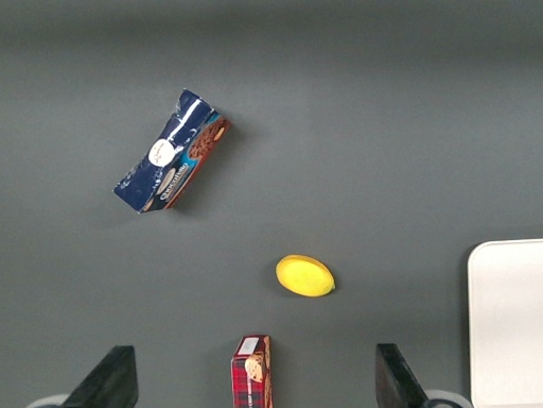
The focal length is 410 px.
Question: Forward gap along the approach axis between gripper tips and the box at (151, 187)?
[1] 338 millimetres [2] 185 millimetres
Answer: [1] 338 millimetres

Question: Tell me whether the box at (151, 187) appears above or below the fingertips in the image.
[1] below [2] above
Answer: [2] above

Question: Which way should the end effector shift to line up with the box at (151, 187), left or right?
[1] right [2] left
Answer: [2] left

